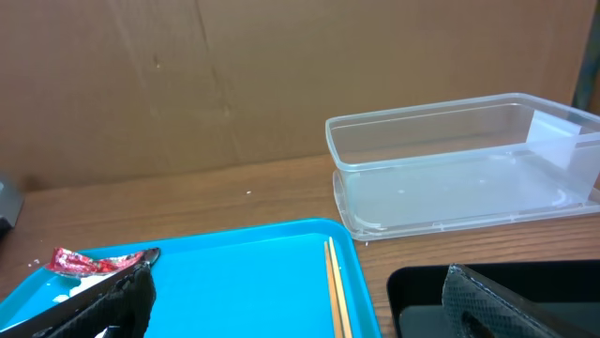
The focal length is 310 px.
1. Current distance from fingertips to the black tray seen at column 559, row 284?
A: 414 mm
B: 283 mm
B
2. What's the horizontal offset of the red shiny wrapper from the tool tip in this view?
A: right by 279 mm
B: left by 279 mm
B
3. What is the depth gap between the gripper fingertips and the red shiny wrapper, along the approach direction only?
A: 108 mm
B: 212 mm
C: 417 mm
B
